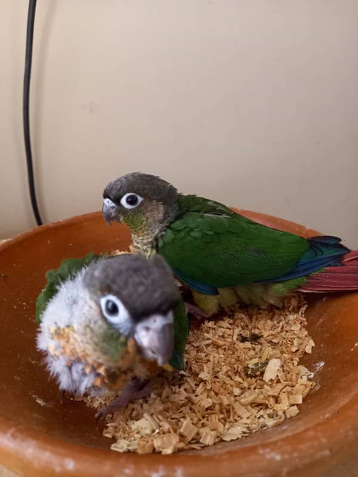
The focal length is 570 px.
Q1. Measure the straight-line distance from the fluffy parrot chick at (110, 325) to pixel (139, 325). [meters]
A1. Around 0.015m.

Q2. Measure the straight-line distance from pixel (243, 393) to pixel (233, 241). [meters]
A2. Around 0.095m.

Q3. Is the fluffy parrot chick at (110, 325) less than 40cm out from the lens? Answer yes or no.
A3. Yes.

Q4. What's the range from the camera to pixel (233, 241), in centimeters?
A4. Around 36.2cm.

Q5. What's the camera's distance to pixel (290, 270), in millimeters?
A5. Around 367mm.

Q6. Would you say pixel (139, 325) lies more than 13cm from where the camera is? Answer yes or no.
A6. Yes.

